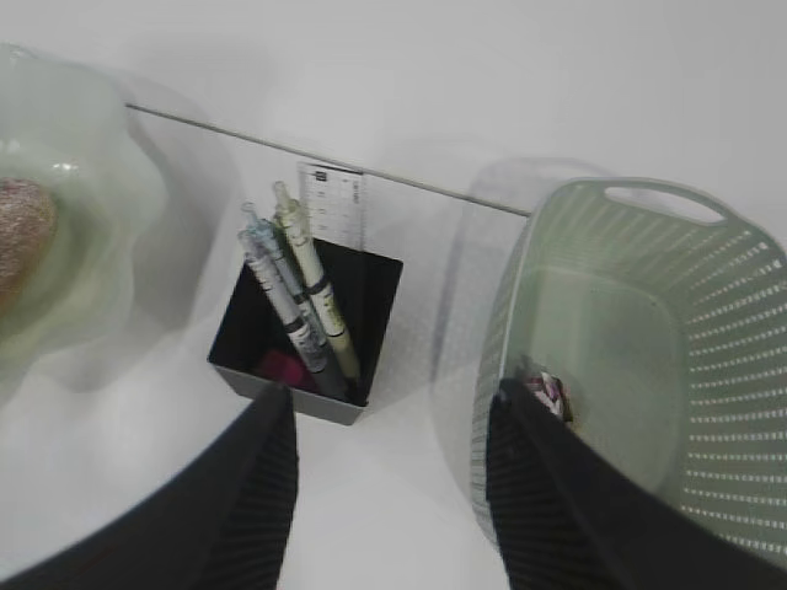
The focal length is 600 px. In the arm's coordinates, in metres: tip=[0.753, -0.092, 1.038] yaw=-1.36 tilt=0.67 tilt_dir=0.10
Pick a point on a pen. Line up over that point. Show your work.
Pen: at (293, 220)
Going straight down, the gripper lands at: (352, 409)
Error right in the picture ≈ -0.027 m
Error up in the picture ≈ 0.080 m
Picture right, in the arm's axes = (cos(yaw), sin(yaw)) = (cos(-1.36), sin(-1.36)) = (0.209, -0.978)
Picture up, in the arm's axes = (-sin(yaw), cos(yaw)) = (0.978, 0.209)
Move = error right · picture right + error up · picture up = -0.027 · (0.209, -0.978) + 0.080 · (0.978, 0.209) = (0.073, 0.043) m
Target = tip + move = (0.753, -0.092) + (0.073, 0.043) = (0.826, -0.049) m
Length of the move = √(0.073² + 0.043²) = 0.085 m
Lined up before the move (within 0.02 m)? 0.085 ≥ 0.02, so no
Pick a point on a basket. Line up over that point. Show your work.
Basket: at (652, 307)
Going straight down, the gripper lands at: (352, 409)
Error right in the picture ≈ 0.207 m
Error up in the picture ≈ 0.067 m
Picture right, in the arm's axes = (cos(yaw), sin(yaw)) = (cos(-1.36), sin(-1.36)) = (0.209, -0.978)
Picture up, in the arm's axes = (-sin(yaw), cos(yaw)) = (0.978, 0.209)
Move = error right · picture right + error up · picture up = 0.207 · (0.209, -0.978) + 0.067 · (0.978, 0.209) = (0.109, -0.188) m
Target = tip + move = (0.753, -0.092) + (0.109, -0.188) = (0.862, -0.280) m
Length of the move = √(0.109² + (-0.188)²) = 0.217 m
Lined up before the move (within 0.02 m)? 0.217 ≥ 0.02, so no
